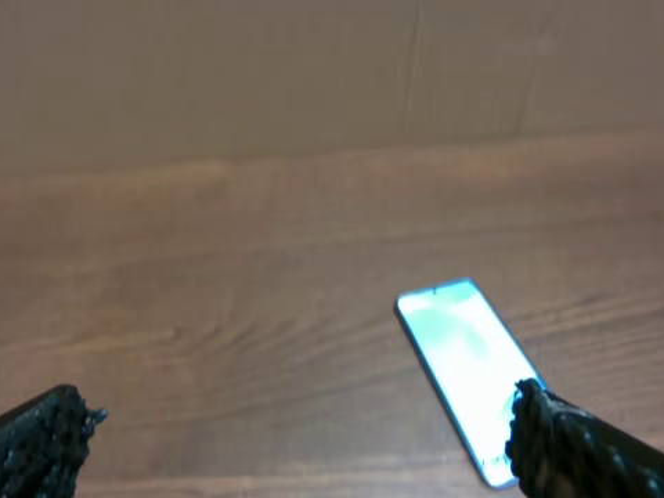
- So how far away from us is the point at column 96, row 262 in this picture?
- 0.43 m or so.
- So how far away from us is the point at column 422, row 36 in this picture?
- 0.48 m or so.
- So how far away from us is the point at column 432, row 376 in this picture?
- 0.35 m or so.
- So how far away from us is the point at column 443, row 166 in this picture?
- 0.53 m or so.
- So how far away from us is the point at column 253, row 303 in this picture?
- 0.40 m or so.
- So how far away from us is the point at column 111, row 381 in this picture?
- 0.34 m or so.
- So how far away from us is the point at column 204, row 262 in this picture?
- Estimated at 0.43 m.
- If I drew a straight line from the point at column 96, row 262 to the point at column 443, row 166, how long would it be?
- Around 0.39 m, point to point.
